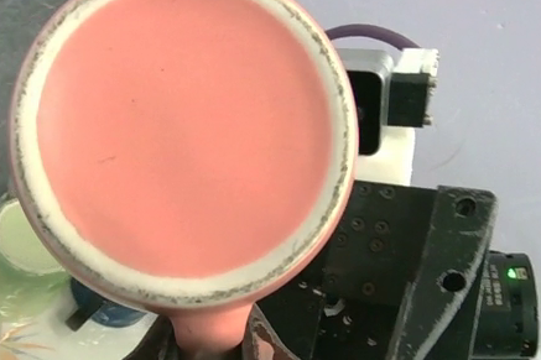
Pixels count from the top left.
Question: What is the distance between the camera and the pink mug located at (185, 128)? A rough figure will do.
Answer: Along the camera's viewing axis, the pink mug located at (185, 128) is 9 cm out.

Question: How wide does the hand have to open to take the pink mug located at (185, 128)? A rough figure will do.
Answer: The real width of the pink mug located at (185, 128) is roughly 6 cm.

